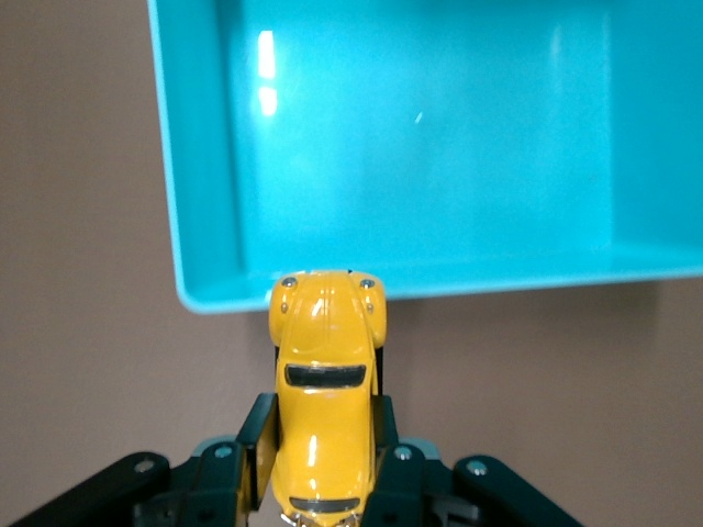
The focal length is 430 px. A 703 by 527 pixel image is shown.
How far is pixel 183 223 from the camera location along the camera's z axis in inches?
9.49

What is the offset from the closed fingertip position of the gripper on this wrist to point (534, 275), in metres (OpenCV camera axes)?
(0.129, -0.053, 0.115)

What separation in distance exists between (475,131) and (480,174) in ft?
0.110

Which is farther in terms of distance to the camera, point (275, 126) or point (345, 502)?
point (275, 126)

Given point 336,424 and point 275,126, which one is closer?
point 336,424

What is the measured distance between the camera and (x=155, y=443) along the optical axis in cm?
33.8

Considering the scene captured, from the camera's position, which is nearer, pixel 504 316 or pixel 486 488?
pixel 486 488

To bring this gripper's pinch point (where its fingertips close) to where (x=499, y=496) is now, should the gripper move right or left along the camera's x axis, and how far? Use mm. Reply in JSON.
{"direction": "right", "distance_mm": 44}

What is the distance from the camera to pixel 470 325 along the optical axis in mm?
341

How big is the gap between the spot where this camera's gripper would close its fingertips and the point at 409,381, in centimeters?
18.9

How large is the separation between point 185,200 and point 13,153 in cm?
18.5

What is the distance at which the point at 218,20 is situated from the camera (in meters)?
0.312

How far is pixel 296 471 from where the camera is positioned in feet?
0.483

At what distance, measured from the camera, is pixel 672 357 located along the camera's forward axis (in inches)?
13.73

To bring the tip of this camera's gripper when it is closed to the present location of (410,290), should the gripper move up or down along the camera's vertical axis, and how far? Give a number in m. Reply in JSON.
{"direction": "up", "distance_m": 0.044}

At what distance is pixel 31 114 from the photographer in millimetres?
319

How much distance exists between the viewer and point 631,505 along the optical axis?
35.6 cm

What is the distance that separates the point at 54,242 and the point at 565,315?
408mm

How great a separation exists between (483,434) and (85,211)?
363 mm

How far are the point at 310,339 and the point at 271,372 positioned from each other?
196 mm

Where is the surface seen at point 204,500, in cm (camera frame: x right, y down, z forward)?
(-3.3, 5.1, 9.2)

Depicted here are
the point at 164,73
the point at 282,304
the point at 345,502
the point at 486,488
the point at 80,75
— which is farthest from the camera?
the point at 80,75

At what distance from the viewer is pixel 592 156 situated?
0.335 m

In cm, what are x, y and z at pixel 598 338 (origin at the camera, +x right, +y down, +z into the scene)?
(20.0, 6.0, 34.6)

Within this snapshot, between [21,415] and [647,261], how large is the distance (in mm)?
480

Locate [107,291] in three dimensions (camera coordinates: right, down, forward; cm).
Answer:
(-19.3, 2.1, 32.9)

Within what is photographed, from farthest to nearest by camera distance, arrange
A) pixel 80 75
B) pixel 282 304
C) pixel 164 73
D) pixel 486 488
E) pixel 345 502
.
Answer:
1. pixel 80 75
2. pixel 164 73
3. pixel 282 304
4. pixel 345 502
5. pixel 486 488
